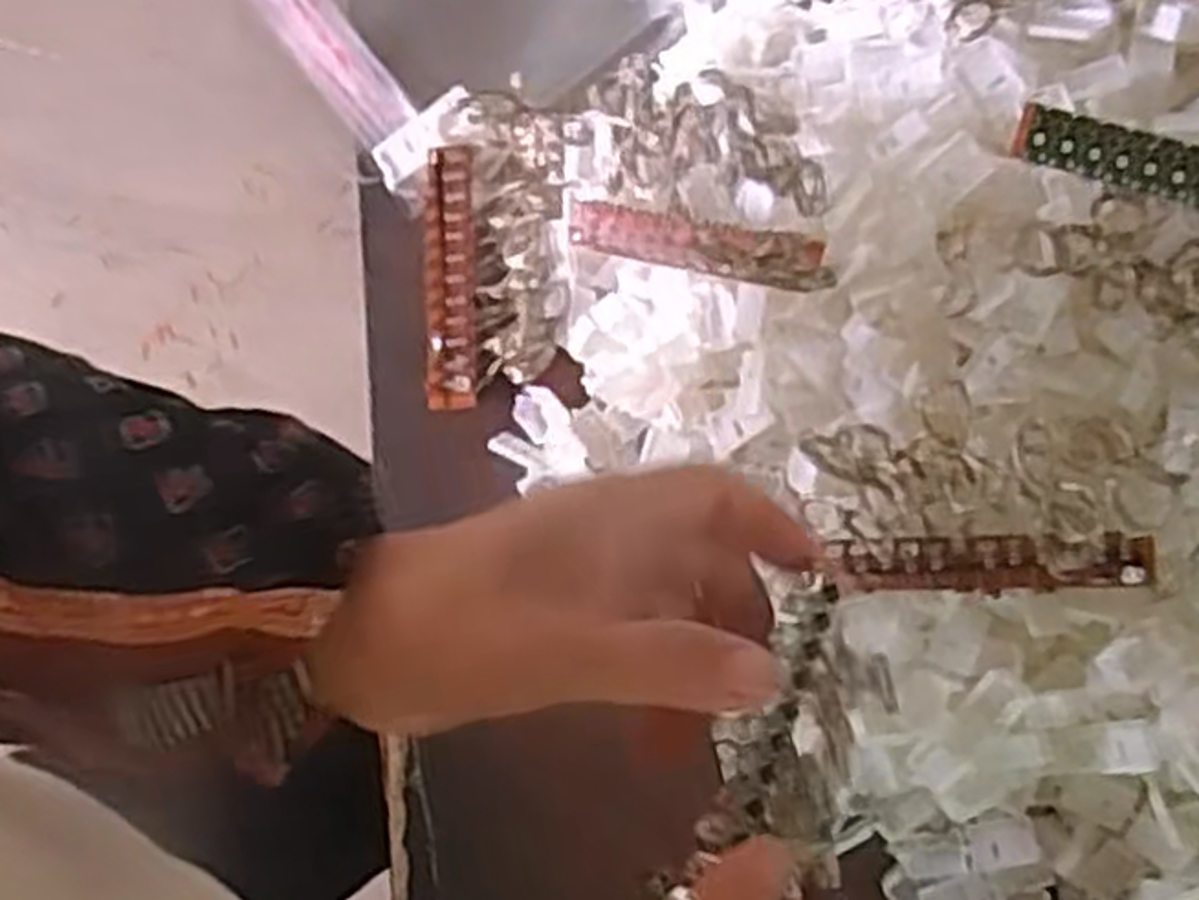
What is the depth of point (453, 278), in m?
0.581
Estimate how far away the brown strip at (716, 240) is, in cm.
51.9
